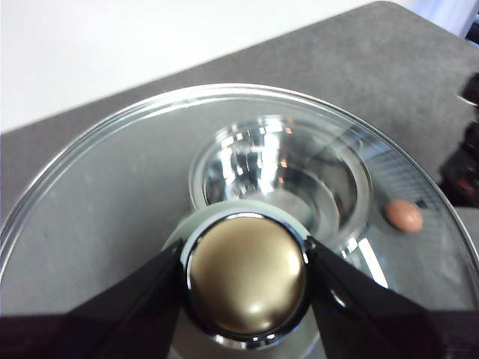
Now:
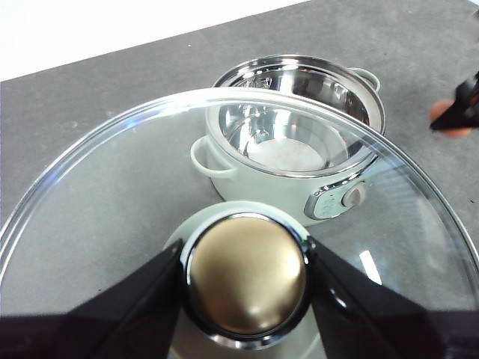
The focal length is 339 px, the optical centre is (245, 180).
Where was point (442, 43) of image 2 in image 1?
[417, 73]
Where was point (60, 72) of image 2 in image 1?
[32, 131]
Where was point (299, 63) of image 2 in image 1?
[282, 126]
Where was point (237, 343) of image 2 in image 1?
moved
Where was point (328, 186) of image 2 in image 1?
hidden
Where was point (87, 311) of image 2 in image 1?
on the gripper
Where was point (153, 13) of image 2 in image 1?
[126, 64]
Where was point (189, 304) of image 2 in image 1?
on the gripper
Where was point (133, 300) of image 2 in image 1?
on the gripper
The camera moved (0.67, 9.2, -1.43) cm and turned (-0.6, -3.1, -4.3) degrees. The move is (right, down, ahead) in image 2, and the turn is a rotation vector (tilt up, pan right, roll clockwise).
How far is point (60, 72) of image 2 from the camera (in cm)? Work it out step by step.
In image 1: (32, 131)
Lens distortion: small
Corrected for the turn = (32, 131) rotated by (0.6, 3.1, 4.3) degrees = (61, 114)
Shift in y = 114 - 72 = 42 px
Pixels from centre = 114 - 180 = -66 px
Depth = (focal length · move down - pixels from centre · move ahead) / shift = (339 · 9.2 - (-66) · (-1.43)) / 42 = (3118.8 - 94.38) / 42 = 3024.42 / 42 = 72.0 cm
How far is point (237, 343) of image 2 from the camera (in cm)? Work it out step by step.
In image 1: it moved, so can't triangulate
Depth ≈ 9.9 cm
